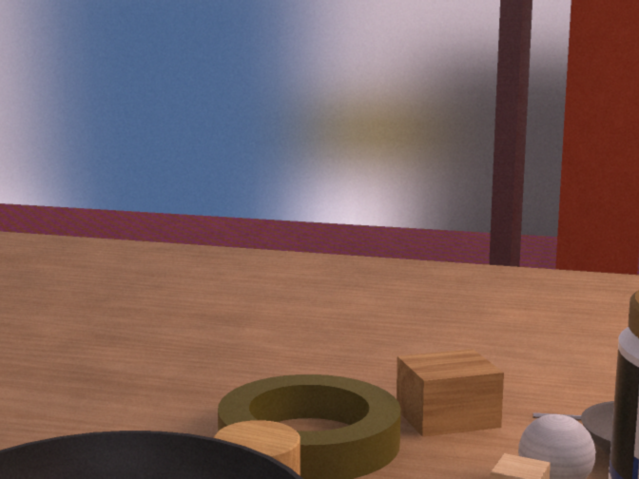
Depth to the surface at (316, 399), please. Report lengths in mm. 692 mm.
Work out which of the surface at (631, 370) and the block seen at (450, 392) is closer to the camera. The surface at (631, 370).
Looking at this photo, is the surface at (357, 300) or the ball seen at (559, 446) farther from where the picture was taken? The surface at (357, 300).
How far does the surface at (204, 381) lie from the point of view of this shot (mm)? 761 mm.
